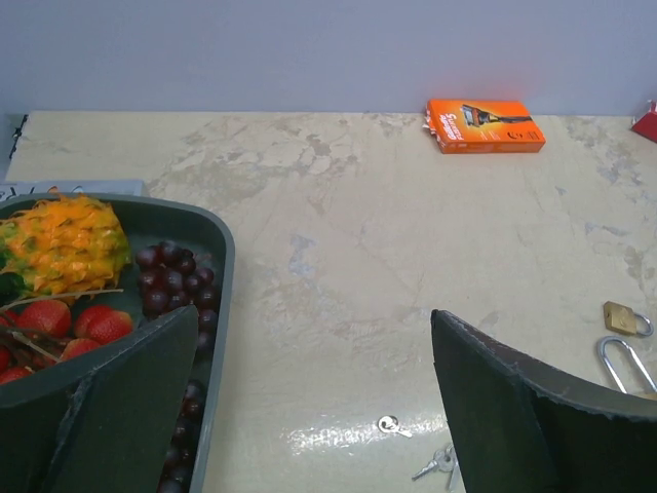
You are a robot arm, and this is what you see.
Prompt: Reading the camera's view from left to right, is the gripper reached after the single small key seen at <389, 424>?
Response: No

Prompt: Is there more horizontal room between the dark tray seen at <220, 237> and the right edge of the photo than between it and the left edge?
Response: Yes

